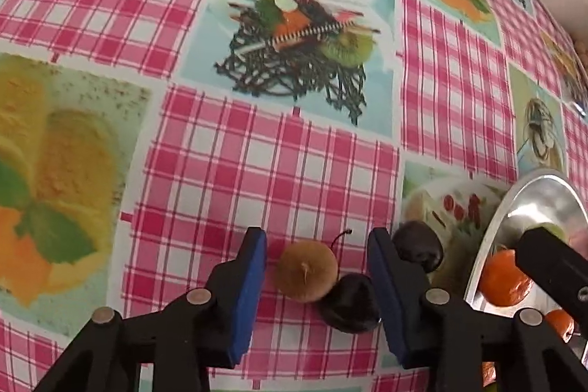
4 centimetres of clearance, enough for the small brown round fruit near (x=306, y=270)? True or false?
True

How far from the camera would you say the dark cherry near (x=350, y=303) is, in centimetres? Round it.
I'd estimate 12 centimetres.

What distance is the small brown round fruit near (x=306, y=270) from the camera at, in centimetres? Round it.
About 12 centimetres from the camera.

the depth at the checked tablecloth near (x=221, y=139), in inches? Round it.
The camera is 5 inches from the checked tablecloth near (x=221, y=139).

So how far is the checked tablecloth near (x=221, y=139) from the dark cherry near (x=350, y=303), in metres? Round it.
roughly 0.09 metres

